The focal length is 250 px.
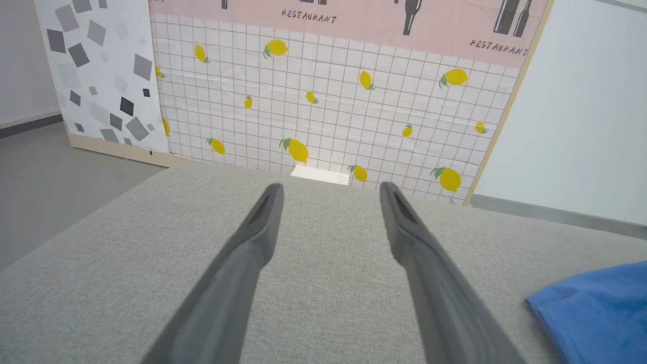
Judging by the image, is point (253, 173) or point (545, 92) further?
point (545, 92)

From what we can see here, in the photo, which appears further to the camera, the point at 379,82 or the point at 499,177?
the point at 499,177

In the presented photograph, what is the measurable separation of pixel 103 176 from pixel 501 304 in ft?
4.495

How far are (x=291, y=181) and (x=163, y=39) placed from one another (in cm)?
83.8

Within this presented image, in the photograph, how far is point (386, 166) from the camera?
954 millimetres

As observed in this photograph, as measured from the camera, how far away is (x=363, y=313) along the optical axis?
227 millimetres

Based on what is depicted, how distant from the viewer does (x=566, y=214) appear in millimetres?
1127

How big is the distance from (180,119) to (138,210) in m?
0.804

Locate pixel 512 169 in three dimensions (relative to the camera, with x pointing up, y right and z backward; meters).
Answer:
(0.012, 0.847, -1.077)

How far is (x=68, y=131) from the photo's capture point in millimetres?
1156

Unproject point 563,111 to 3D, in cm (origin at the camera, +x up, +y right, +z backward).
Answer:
(24.1, 96.7, -94.6)

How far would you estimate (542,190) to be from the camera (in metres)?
1.096

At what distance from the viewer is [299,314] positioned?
219 millimetres

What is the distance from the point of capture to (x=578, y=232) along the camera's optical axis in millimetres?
427

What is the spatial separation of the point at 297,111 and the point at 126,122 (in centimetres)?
78.5

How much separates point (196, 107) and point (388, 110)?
74.6cm

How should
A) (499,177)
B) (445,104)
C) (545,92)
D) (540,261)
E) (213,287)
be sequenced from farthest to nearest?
1. (499,177)
2. (545,92)
3. (445,104)
4. (540,261)
5. (213,287)

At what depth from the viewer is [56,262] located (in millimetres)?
243

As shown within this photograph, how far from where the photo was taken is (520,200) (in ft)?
3.715

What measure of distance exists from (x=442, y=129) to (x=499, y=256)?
0.629m

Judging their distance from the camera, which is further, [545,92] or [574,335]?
[545,92]

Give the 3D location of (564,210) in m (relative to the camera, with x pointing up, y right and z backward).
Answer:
(-0.183, 1.149, -1.121)

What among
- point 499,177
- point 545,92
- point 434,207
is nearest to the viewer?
point 434,207
